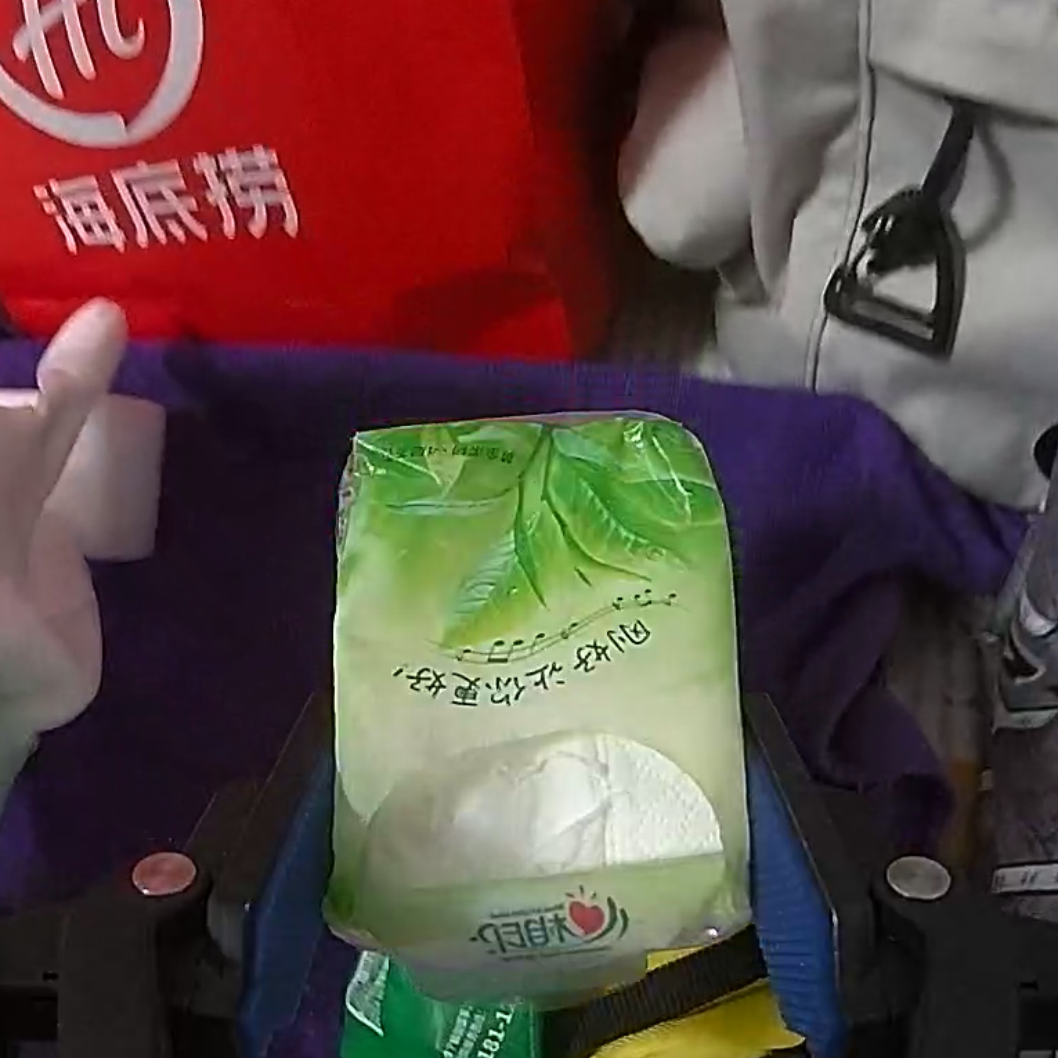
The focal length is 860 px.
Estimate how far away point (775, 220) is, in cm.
20.2
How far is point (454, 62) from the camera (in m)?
0.17
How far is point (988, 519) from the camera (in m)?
0.20
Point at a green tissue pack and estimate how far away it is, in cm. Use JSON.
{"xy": [535, 631], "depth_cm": 10.8}
